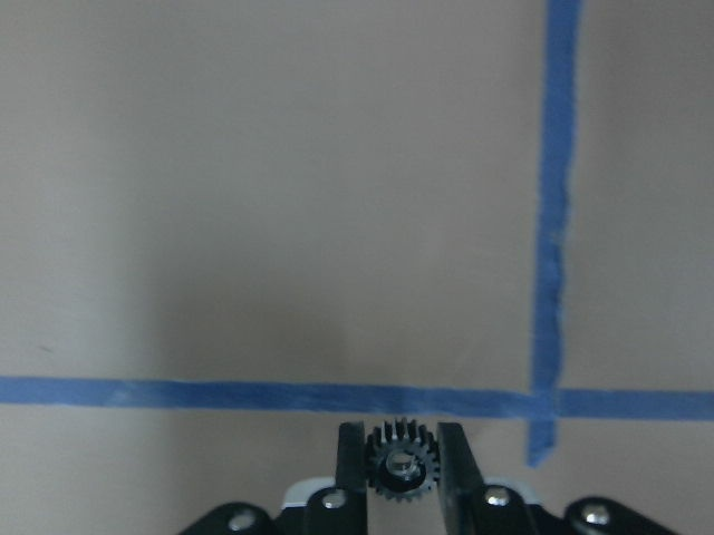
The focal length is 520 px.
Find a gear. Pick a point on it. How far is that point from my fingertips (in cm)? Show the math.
Where the fingertips would meet: at (400, 454), depth ≈ 16.0 cm
Gear: at (399, 451), depth ≈ 14.2 cm
Ahead = object depth - fingertip depth = 14.2 - 16.0 = -1.8 cm
Right of the fingertips ≈ -0.1 cm
Down from the fingertips ≈ -0.7 cm
Distance = √(ahead² + right² + down²) = √((-1.8)² + (-0.1)² + (-0.7)²) = 1.9 cm
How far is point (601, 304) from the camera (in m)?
0.16
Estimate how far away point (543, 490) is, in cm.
17.2
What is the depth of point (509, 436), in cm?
16.9
